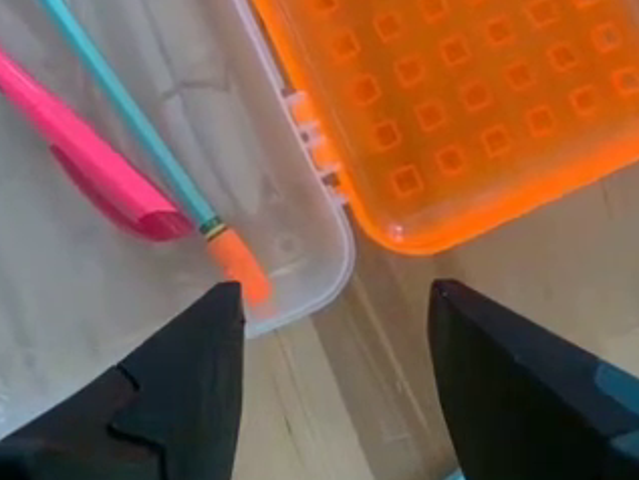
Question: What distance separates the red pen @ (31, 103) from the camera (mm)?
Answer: 208 mm or so.

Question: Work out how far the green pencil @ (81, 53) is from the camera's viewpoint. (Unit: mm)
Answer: I'd estimate 213 mm.

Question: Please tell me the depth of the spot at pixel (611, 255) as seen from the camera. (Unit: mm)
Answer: Somewhere near 231 mm.

